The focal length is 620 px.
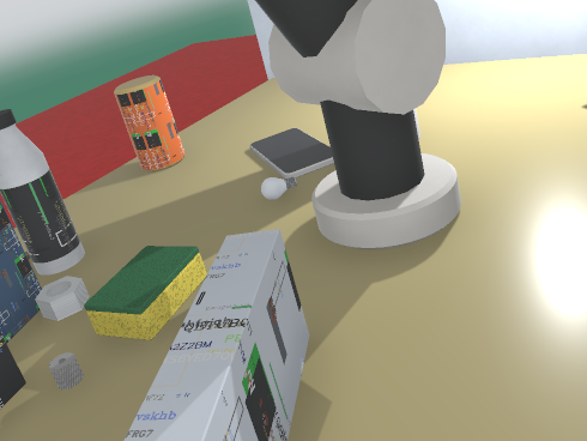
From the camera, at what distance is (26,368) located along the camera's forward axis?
499mm

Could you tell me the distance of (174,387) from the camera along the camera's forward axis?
293 millimetres

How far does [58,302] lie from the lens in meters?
0.55

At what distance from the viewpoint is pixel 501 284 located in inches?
17.87

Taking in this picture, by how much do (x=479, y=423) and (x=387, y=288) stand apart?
0.15 meters

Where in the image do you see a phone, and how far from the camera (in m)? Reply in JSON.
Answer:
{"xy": [292, 152], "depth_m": 0.768}

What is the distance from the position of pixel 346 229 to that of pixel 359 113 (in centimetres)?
9.9

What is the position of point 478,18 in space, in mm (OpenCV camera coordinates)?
(270, -295, 911)

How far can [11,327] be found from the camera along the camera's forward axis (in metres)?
0.55

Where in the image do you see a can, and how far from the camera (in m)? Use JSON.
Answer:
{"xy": [150, 122], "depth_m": 0.821}

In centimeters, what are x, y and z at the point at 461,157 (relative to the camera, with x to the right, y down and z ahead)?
(17.5, -6.6, 65.8)

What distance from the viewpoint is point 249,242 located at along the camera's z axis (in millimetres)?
404

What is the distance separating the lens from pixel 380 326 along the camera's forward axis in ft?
1.45

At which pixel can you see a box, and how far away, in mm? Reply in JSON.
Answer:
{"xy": [224, 400], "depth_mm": 287}

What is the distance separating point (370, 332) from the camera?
1.443 ft
